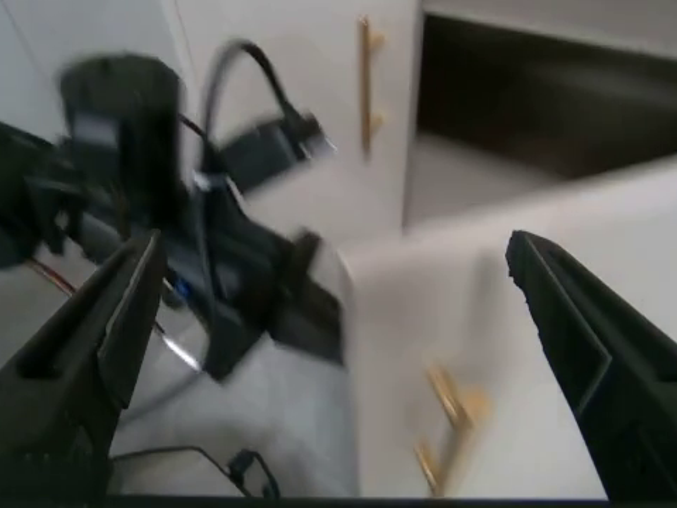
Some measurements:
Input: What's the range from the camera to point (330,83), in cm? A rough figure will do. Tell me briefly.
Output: Looks like 57 cm.
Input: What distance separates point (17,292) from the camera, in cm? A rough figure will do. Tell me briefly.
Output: Close to 69 cm.
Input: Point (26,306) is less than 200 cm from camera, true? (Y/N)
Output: Y
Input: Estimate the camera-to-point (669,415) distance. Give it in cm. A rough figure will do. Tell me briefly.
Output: Estimated at 7 cm.
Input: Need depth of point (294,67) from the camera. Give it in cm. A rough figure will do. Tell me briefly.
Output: 58 cm from the camera.
